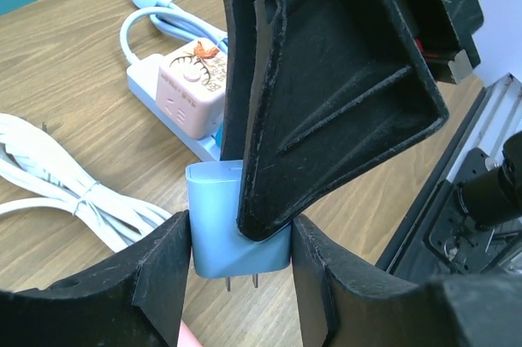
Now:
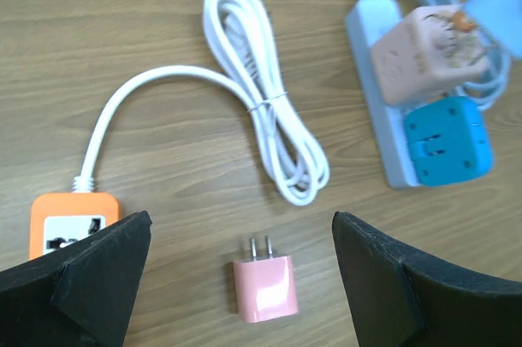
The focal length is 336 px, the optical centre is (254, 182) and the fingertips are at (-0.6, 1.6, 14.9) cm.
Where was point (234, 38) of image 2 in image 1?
[22, 160]
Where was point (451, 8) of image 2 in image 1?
[192, 43]
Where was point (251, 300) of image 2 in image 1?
out of view
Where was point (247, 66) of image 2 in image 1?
[50, 178]
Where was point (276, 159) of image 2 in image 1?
[121, 240]
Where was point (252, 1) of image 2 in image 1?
[15, 123]
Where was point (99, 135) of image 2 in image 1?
out of view
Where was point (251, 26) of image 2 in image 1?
[28, 145]
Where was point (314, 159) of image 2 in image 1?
[152, 222]
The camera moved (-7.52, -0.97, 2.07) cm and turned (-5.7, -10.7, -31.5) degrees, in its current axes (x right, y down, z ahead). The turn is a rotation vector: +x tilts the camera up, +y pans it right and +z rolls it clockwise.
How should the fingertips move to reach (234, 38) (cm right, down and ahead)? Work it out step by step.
Same point in image 1: (22, 160)
Lens distortion: small
Without the rotation = (22, 160) rotated by (5.7, 10.7, 31.5) degrees = (147, 37)
Disparity in x = 147 − 234 = -87 px
Pixels from centre = 147 − 254 = -107 px
Depth = (focal length × move right − pixels from centre × move ahead) / disparity = (336 × (-7.52) − (-107) × 2.07) / (-87) = (-2526.72 − (-221.49)) / (-87) = -2305.23 / (-87) = 26.5 cm
Right of the camera ≈ -1.7 cm
Down from the camera ≈ -11.5 cm
From the fingertips = (right, down, depth) − fingertips = (-1.7, -11.5, 26.5) − (-0.6, 1.6, 14.9) = (-1.1, -13.1, 11.6) cm
Between the fingers? no
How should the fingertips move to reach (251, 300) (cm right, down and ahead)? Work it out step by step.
Same point in image 1: out of view, so can't triangulate
Estimated depth ≈ 23.1 cm
Right of the camera = (x − centre x) × depth / focal length = (251 − 254) × 23.1 / 336 = -0.2 cm
Down from the camera = (y − centre y) × depth / focal length = (300 − 182) × 23.1 / 336 = 8.1 cm
From the fingertips = (right, down, depth) − fingertips = (-0.2, 8.1, 23.1) − (-0.6, 1.6, 14.9) = (0.4, 6.5, 8.2) cm
Between the fingers? no
